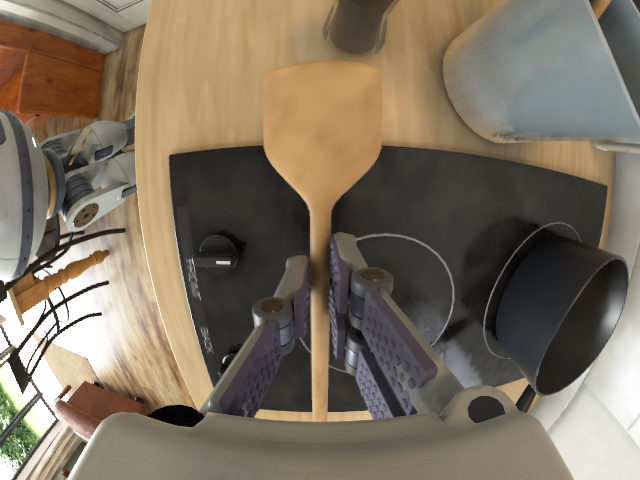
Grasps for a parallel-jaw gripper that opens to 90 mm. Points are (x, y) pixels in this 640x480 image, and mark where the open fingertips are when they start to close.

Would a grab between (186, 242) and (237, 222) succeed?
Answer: No

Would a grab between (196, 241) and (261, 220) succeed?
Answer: No

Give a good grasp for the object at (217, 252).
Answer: [[190, 259], [253, 246]]

